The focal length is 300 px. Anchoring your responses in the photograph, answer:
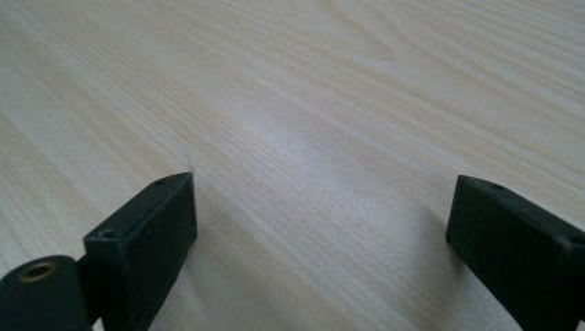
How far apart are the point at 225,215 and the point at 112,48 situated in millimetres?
106

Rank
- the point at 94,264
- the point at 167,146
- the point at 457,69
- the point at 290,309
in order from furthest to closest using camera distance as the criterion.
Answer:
1. the point at 457,69
2. the point at 167,146
3. the point at 290,309
4. the point at 94,264

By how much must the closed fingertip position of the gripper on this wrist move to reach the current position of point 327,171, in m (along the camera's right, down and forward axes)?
(0.005, -0.004, 0.000)

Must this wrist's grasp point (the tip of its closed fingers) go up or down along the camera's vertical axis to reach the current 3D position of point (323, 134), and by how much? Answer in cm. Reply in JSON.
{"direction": "up", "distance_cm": 1.9}

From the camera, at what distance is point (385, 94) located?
0.429 feet

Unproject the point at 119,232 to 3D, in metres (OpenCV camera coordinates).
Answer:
(-0.033, 0.013, 0.058)

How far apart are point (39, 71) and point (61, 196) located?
7.1cm

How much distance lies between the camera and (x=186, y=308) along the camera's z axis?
0.091 meters

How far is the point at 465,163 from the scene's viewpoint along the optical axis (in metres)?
0.115

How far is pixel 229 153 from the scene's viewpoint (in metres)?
0.116

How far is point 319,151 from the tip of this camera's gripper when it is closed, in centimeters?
1.3

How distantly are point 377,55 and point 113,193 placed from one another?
0.417 ft

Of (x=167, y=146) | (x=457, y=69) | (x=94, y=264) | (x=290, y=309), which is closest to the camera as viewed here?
(x=94, y=264)

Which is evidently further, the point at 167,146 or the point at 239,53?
the point at 239,53

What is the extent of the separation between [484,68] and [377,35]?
0.172 ft

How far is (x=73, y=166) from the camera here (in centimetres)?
11.4

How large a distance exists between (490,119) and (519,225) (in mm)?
80

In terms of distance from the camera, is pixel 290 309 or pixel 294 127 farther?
pixel 294 127

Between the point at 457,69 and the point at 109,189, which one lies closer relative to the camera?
the point at 109,189

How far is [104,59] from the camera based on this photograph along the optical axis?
0.141m

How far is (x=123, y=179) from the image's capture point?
0.111m

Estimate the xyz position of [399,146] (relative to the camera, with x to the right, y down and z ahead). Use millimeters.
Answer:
(42, -7, 118)

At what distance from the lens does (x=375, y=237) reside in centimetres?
10.1

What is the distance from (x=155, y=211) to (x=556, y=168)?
0.459 ft

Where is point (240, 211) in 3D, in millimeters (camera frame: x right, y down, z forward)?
(-18, 16, 105)

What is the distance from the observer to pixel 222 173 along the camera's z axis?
11.2 cm

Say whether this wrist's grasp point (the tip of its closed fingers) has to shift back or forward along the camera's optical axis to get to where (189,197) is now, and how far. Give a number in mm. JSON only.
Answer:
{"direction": "back", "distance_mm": 29}
